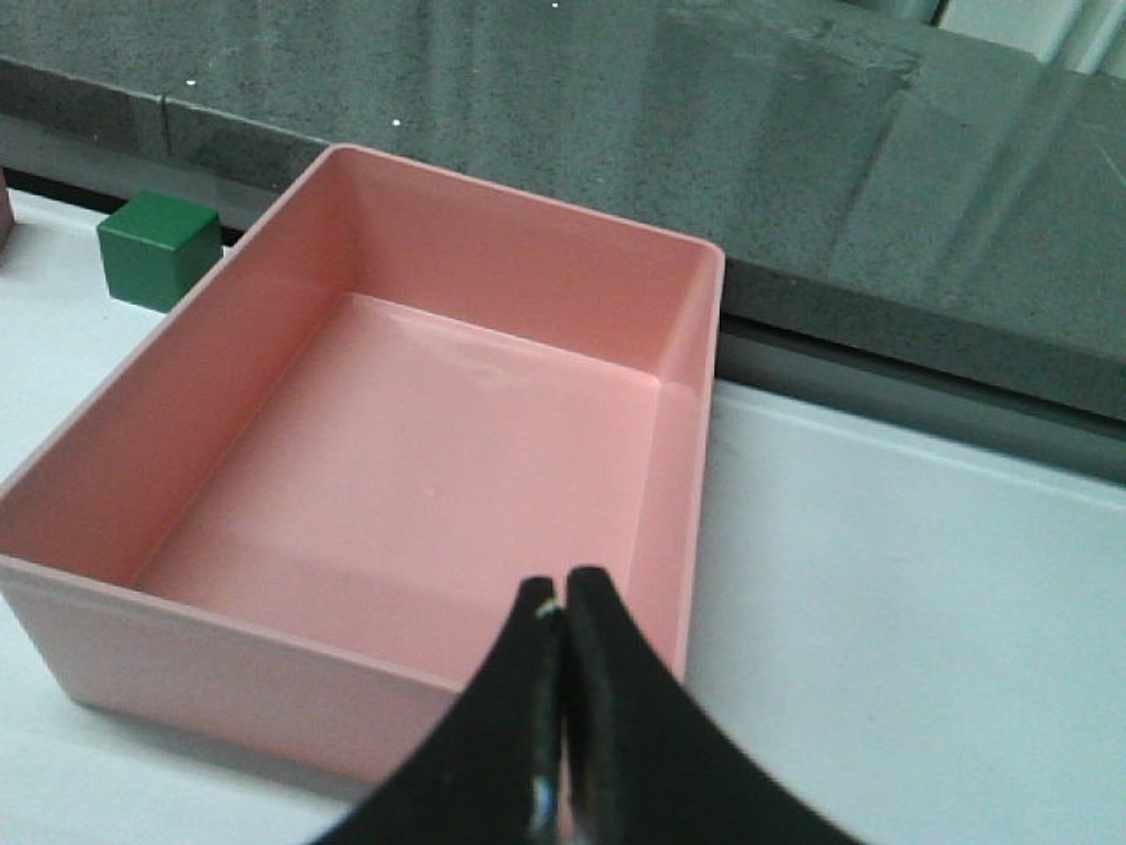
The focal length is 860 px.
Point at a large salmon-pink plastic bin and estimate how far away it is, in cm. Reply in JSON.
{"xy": [423, 458], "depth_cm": 47.0}
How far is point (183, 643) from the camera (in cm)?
28.7
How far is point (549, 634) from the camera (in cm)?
9.4
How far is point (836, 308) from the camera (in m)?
0.525
